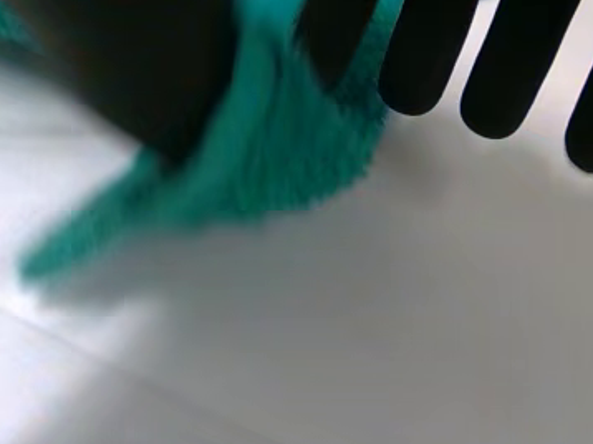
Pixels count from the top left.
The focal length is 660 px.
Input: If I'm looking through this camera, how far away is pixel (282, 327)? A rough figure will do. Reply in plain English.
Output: Approximately 113 mm.
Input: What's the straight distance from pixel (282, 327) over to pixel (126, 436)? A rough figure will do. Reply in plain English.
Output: That's roughly 30 mm.
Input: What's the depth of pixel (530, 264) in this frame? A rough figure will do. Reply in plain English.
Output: I'd say 137 mm.
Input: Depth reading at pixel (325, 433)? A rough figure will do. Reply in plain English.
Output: I'd say 99 mm.
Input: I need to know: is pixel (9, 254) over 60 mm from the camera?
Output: Yep.
